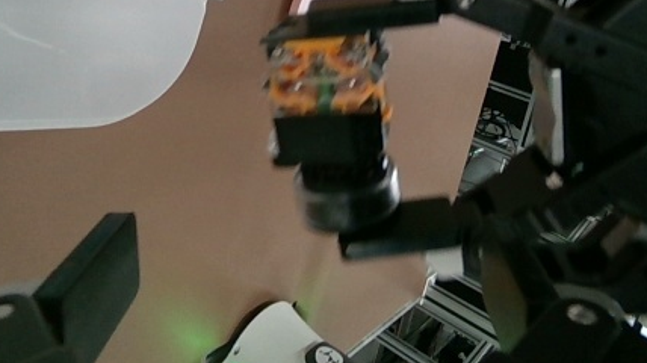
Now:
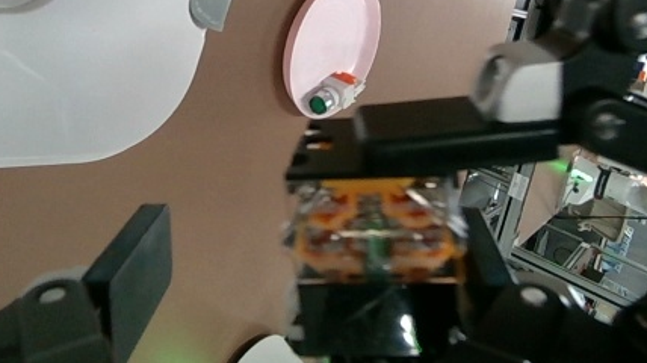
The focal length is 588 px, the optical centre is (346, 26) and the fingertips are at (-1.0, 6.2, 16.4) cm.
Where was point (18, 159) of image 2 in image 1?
[28, 120]
